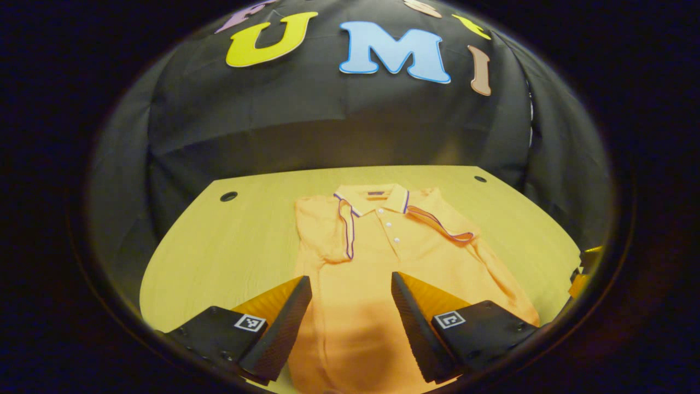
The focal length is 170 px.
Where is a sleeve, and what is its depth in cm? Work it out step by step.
Position in the image: (321, 227)
Opposite edges: (299, 234), (346, 225)
Span in pixels = sqrt((346 - 299)**2 + (234 - 225)**2) = 48 px
True span ~ 9.0 cm
Depth = focal length * true span / span in pixels = 170 * 9.0 / 48 = 31.9 cm
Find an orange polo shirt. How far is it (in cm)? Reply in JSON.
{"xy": [378, 230], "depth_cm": 31.4}
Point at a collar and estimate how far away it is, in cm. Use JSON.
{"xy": [356, 195], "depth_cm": 41.3}
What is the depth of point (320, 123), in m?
0.493
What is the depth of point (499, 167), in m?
0.664
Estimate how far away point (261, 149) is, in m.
0.505
